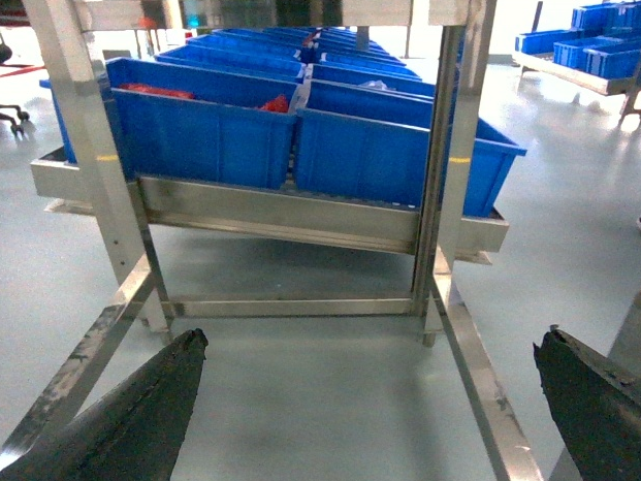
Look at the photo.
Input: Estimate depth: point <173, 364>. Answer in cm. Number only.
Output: 8.6
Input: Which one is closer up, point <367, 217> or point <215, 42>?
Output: point <367, 217>
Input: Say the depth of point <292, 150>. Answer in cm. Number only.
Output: 89.2
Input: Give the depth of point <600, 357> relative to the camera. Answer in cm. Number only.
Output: 8.0
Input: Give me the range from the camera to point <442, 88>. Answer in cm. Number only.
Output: 69.7
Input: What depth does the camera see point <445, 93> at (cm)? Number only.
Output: 69.3
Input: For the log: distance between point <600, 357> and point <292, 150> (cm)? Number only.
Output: 84.9
